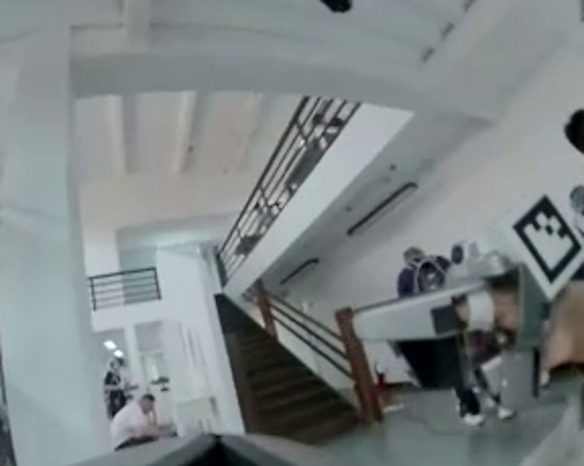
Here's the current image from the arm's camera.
Q: Relative to point (401,92), how far back does point (139,247) sit?
A: 3.77 metres
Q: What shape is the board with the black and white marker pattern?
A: Square, seen tilted
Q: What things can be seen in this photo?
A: There is a staircase with wooden posts, a balcony with metal railings, a white pillar, some people, a black and white marker and a cluttered work area.
Q: Tell me if point (292,393) is nearer to the camera than 1.5 metres. Reply YES or NO.
A: NO
Q: Which of the white pillar near (45,316) and point (310,110) is the camera farther from?
A: point (310,110)
Q: What's the range from the camera to point (155,74)?
A: 1.31 metres
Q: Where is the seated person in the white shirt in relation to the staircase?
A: The person in the white shirt is to the left of the staircase.
